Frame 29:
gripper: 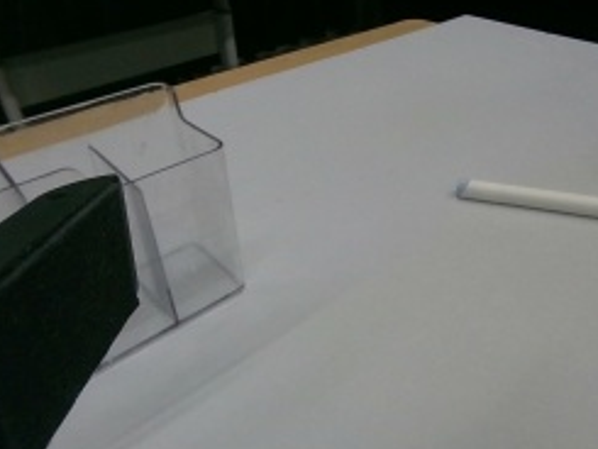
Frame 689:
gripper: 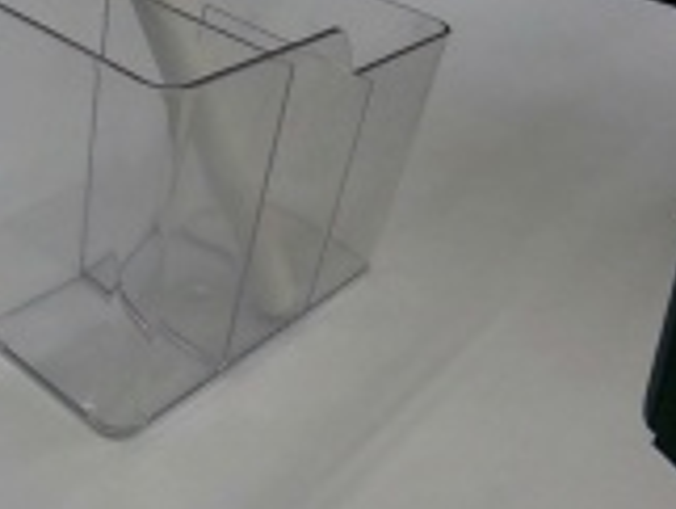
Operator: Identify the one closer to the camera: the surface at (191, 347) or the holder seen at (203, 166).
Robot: The holder seen at (203, 166)
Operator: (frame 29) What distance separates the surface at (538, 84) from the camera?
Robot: About 50.9 centimetres
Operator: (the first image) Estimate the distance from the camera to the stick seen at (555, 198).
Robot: About 32.7 centimetres
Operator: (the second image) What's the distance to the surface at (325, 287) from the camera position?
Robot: About 30.1 centimetres
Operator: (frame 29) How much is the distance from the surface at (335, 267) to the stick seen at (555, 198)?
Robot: About 15.0 centimetres
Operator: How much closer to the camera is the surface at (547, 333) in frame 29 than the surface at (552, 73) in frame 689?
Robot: 26.2 centimetres
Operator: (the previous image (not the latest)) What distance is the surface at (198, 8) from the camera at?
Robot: About 203.3 centimetres
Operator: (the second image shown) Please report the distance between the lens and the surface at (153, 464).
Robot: About 23.2 centimetres
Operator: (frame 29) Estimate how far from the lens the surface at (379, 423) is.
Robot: About 22.0 centimetres
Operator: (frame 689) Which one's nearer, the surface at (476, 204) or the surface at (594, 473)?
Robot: The surface at (594, 473)
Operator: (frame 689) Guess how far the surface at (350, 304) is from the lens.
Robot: About 30.9 centimetres
